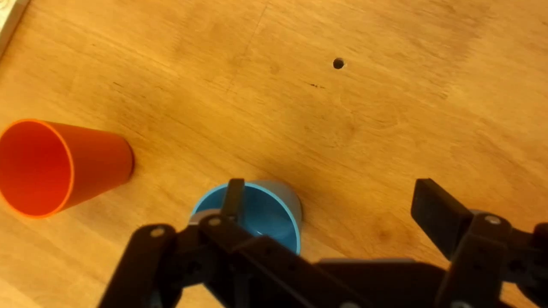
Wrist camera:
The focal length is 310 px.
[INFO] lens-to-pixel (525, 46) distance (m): 0.23
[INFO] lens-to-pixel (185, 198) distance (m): 0.31
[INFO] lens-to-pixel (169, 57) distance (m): 0.30
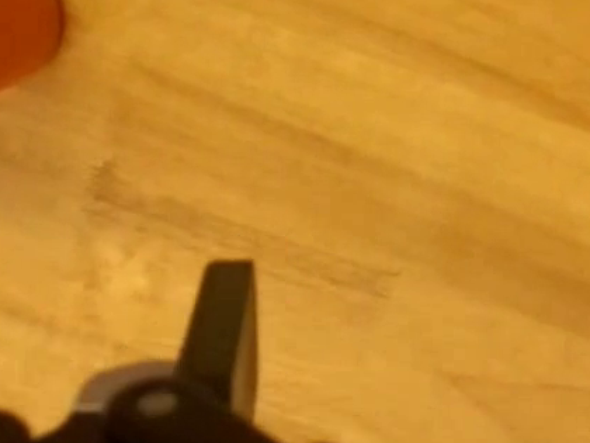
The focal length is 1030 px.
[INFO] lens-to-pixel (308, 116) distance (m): 0.40
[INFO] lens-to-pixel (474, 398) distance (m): 0.41
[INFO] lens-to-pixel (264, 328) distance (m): 0.43
